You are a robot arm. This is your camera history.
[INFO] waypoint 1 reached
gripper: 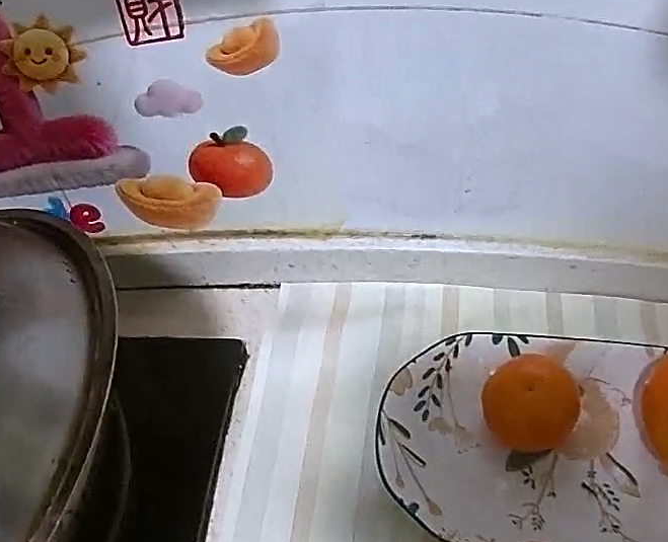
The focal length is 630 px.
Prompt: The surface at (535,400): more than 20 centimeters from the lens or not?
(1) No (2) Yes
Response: 2

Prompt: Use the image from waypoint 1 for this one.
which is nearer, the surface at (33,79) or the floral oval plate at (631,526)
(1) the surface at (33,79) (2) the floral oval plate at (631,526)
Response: 2

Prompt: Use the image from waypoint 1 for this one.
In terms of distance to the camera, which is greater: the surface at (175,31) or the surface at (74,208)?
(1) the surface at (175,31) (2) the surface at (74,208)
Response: 2

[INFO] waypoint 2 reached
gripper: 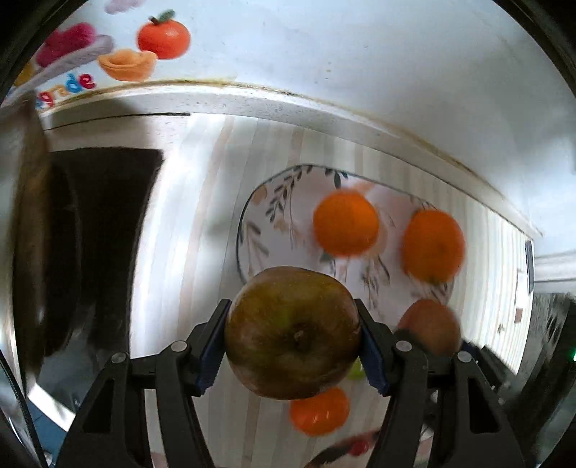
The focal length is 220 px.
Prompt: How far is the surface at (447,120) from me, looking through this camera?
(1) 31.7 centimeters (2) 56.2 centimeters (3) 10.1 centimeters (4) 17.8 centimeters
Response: 4

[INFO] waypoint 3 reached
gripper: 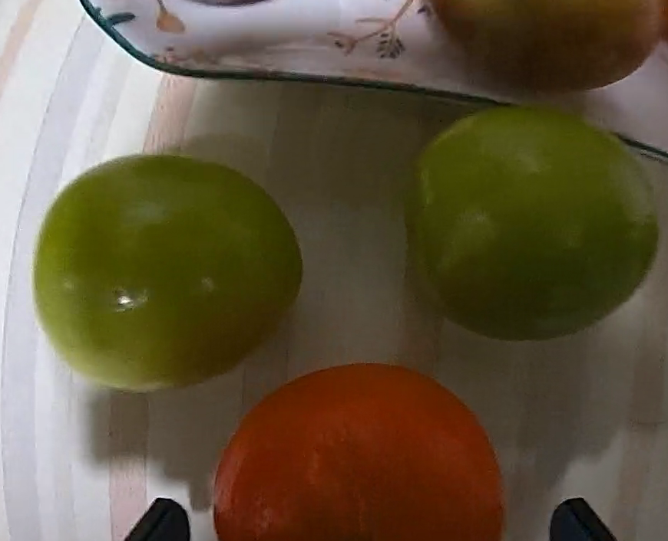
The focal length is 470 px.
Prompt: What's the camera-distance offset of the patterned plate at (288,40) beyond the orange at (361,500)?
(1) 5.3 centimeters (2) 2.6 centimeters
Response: 1

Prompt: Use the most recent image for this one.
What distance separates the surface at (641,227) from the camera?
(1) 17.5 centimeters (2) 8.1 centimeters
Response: 2

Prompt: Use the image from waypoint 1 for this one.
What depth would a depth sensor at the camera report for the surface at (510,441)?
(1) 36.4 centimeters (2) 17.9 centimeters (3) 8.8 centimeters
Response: 1

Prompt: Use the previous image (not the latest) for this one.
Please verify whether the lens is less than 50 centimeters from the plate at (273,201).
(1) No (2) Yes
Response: 2

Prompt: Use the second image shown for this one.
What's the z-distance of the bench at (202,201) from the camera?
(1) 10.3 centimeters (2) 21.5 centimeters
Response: 2

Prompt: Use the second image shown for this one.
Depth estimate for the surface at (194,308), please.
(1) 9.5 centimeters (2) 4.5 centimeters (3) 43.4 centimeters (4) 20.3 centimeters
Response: 4

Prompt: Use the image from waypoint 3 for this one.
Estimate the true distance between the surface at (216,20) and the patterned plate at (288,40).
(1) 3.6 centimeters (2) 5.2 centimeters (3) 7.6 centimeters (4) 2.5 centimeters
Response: 4

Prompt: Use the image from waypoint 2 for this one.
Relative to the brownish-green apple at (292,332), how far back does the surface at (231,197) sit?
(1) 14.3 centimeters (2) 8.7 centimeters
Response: 1

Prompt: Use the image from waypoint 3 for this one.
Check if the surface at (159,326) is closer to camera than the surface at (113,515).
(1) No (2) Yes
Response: 2

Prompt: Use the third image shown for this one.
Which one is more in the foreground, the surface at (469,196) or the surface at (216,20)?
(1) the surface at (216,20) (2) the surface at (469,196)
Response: 2

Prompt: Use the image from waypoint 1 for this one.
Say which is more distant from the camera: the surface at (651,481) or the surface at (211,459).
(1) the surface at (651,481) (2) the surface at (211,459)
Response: 2

